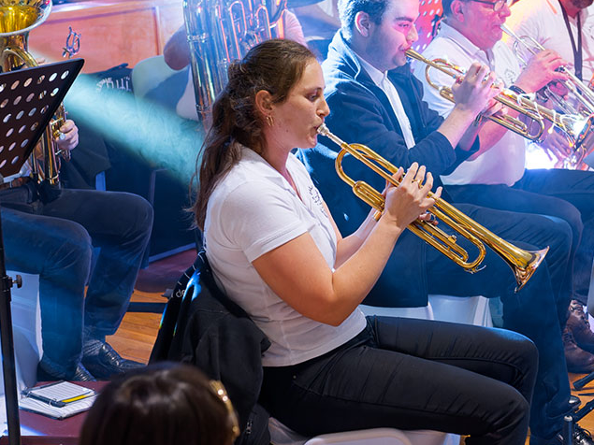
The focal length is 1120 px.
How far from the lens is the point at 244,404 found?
2.27 meters

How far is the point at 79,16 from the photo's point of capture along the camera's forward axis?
5672 mm

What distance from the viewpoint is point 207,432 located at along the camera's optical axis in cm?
144

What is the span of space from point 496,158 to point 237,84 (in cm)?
164

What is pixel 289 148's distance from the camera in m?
2.53

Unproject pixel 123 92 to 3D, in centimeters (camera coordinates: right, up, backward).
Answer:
(-77, 59, -514)

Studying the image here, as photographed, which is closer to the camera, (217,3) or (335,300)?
(335,300)

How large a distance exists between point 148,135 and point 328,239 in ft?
8.75

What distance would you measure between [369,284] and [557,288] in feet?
4.36

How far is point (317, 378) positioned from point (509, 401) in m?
0.42

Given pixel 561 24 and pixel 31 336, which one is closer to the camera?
pixel 31 336

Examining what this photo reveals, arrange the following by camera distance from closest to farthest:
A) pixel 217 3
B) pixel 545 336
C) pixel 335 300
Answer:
1. pixel 335 300
2. pixel 545 336
3. pixel 217 3

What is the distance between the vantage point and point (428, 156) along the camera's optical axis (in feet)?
10.8

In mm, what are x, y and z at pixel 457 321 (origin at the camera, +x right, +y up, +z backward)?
(496, -304, -3411)

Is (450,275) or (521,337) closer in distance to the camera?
(521,337)

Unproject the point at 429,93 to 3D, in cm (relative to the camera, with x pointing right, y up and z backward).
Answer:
(48, 47, -400)

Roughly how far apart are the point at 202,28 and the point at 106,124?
3.28 feet

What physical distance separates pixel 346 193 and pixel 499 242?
0.65m

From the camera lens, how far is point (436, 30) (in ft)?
13.9

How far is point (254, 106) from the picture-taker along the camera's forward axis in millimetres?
2485

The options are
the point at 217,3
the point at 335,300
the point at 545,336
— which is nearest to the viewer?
the point at 335,300

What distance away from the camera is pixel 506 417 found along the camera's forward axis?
240cm

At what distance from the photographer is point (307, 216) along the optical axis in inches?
98.8
